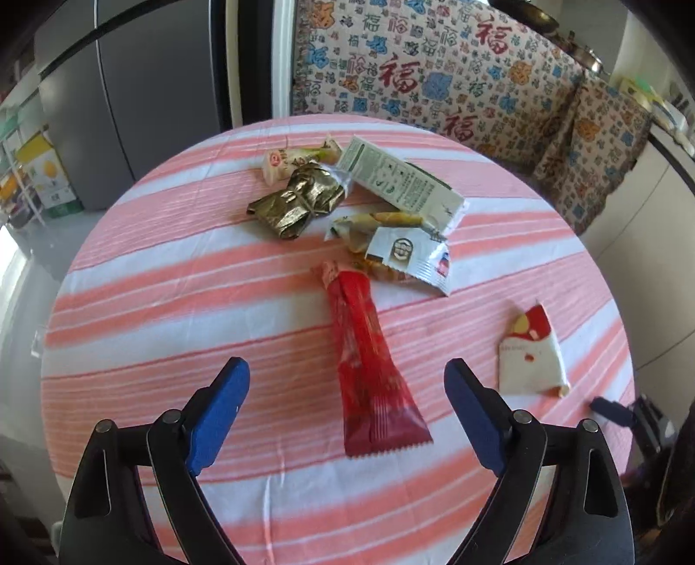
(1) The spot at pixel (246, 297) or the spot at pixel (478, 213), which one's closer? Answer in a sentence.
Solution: The spot at pixel (478, 213) and the spot at pixel (246, 297) differ in depth, and the closer of them is the spot at pixel (246, 297).
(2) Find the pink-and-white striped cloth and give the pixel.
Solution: (173, 304)
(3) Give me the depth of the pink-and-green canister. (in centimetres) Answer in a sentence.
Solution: There isn't a pink-and-green canister in this view.
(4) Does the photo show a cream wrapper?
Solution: yep
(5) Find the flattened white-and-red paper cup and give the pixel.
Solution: (531, 357)
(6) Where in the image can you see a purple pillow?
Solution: I can't tell, because I don't see any purple pillow.
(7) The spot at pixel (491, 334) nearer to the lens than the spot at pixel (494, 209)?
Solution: yep
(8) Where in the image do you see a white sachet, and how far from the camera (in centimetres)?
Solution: (412, 261), 15 cm
